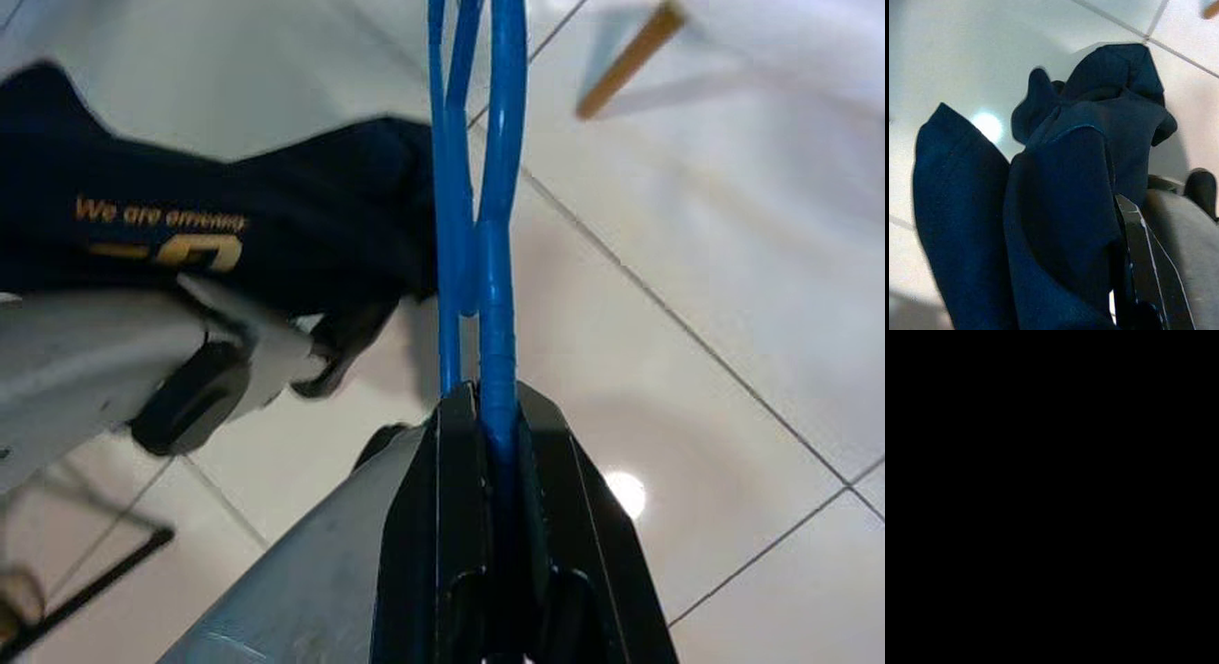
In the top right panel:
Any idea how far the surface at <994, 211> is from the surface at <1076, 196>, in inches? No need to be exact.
around 1 in
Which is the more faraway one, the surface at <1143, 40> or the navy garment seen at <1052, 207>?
the surface at <1143, 40>
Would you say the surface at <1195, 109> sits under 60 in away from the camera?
yes
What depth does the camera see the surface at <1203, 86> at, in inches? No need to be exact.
around 24 in
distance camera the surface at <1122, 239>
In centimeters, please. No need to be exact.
around 8 cm
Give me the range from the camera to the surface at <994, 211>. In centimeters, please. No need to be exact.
around 9 cm
